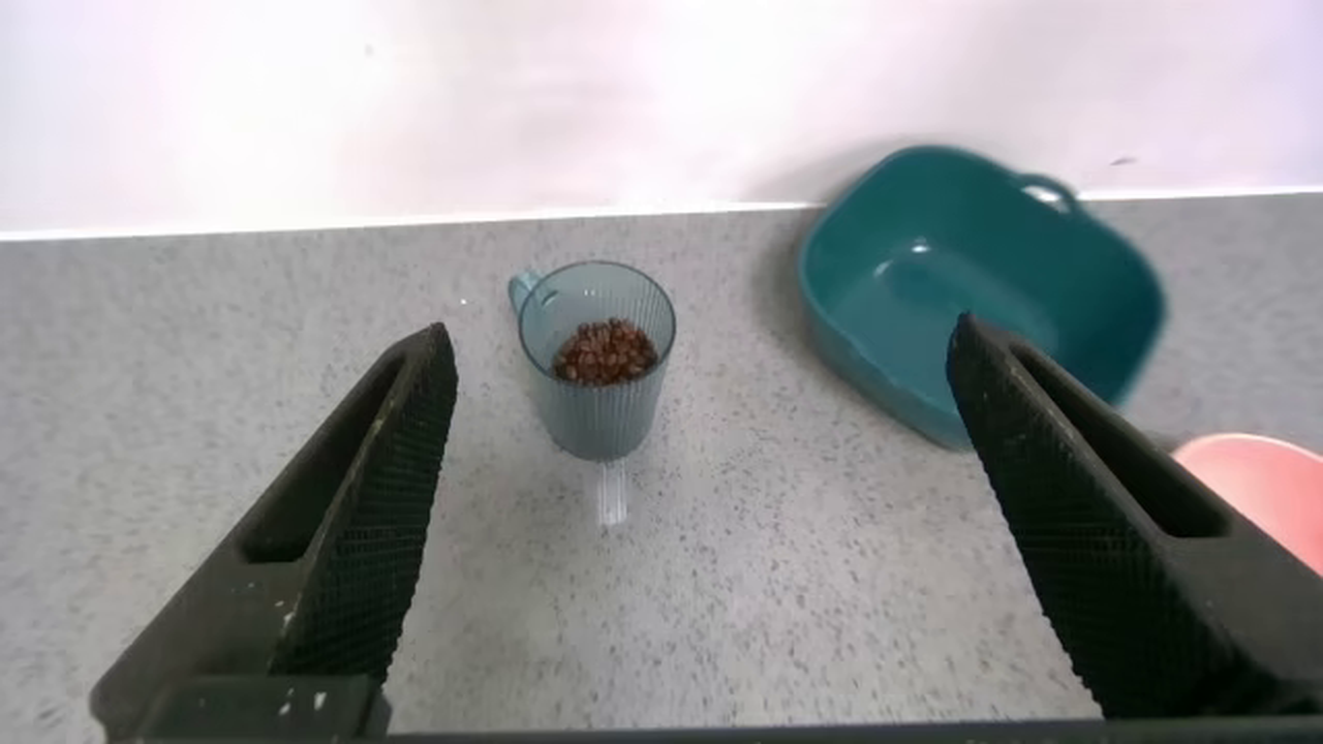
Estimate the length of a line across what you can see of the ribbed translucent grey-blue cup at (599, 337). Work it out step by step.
Real size ~ 12.3 cm
Endpoints: (581, 262), (627, 453)
Size in the image = sqrt((627 - 581)**2 + (453 - 262)**2) = 196 px
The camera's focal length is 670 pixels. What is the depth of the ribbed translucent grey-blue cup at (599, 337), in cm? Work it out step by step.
Distance from the camera = focal length * real size / size in the image = 670 * 12.3 / 196 = 42.0 cm
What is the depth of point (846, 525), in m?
0.418
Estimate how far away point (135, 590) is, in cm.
37.9
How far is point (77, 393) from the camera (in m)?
0.442
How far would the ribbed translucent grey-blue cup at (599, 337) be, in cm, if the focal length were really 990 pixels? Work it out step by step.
Distance from the camera = focal length * real size / size in the image = 990 * 12.3 / 196 = 62.1 cm
